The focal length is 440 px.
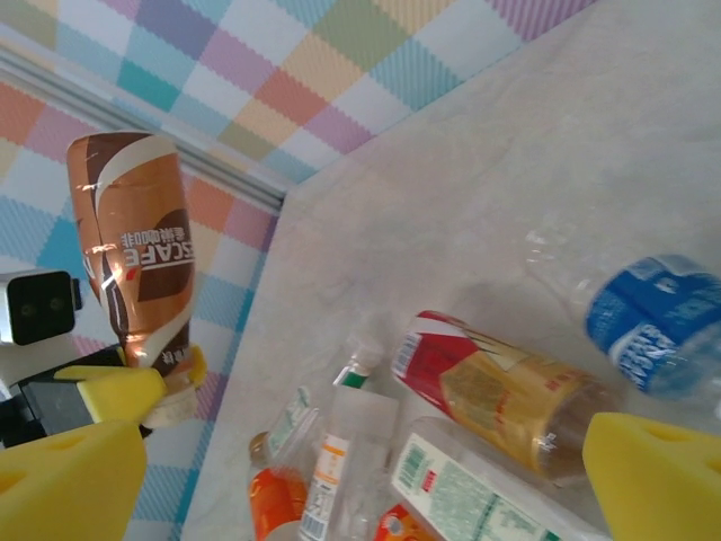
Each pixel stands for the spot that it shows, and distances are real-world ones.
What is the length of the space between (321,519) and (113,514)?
0.307 metres

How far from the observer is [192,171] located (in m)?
0.862

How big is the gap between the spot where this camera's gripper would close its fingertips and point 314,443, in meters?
0.368

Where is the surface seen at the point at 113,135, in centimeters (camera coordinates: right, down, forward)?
(-13.0, -7.3, 23.7)

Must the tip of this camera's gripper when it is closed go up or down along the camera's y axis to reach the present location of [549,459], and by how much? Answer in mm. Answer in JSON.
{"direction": "down", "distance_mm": 62}

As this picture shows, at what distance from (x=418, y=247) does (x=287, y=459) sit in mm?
253

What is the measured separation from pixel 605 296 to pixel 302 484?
0.344 metres

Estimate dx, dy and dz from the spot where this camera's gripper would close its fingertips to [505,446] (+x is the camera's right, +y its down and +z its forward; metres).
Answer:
(0.082, 0.063, 0.153)

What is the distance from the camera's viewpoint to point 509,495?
230 millimetres

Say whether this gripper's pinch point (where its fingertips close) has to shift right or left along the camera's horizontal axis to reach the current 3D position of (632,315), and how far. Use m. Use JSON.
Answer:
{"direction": "right", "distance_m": 0.132}

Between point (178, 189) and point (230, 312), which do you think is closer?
point (178, 189)

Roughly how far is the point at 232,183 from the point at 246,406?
454mm

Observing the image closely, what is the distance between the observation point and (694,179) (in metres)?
0.272

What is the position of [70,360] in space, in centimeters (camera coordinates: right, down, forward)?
(-18.5, 5.7, 28.4)

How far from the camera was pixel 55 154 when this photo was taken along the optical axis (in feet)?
2.413

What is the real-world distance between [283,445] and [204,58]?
1.710ft

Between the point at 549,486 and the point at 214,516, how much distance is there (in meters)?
0.525

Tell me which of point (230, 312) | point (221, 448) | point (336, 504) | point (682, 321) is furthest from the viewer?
point (230, 312)

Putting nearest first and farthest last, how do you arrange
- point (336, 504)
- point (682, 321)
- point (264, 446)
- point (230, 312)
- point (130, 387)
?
point (682, 321), point (130, 387), point (336, 504), point (264, 446), point (230, 312)

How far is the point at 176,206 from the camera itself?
25.0 cm

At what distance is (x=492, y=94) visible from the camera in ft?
1.531

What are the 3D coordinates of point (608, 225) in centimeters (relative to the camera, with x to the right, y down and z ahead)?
(17.7, -3.2, 30.7)

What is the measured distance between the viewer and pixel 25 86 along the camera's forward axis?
71.8 cm

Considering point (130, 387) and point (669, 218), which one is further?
point (669, 218)

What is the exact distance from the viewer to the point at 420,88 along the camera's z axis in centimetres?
57.0

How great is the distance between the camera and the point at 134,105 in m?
0.761

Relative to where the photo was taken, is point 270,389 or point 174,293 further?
point 270,389
